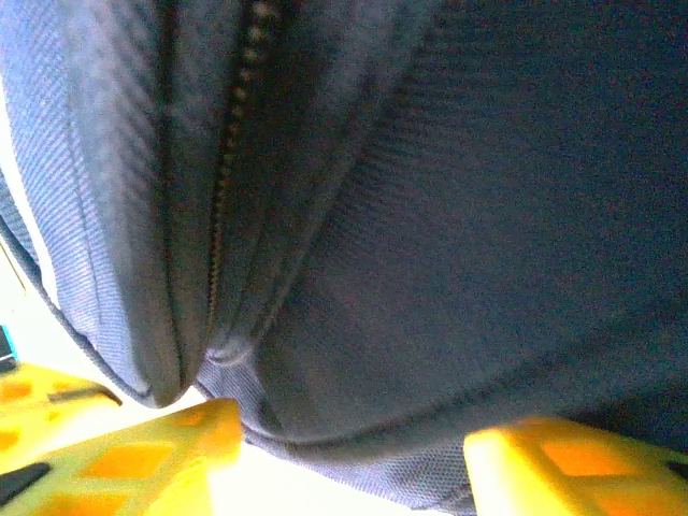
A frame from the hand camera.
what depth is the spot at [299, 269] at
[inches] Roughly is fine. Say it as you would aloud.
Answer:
three inches
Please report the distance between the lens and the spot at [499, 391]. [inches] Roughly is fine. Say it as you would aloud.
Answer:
three inches
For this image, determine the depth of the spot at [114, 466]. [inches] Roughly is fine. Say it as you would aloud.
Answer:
three inches
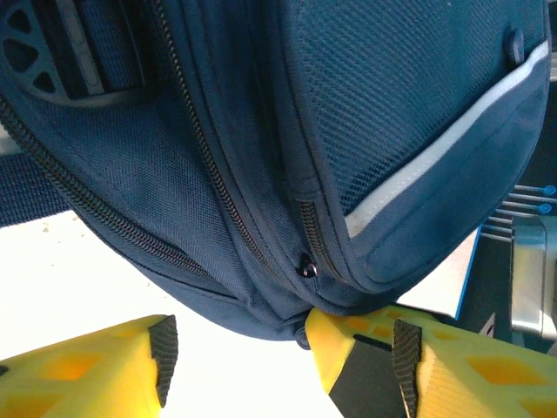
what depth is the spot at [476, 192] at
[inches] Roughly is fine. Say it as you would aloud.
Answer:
seven inches
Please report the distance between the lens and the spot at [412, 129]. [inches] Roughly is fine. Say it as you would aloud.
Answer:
five inches
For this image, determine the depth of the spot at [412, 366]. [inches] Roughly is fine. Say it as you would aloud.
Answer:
three inches
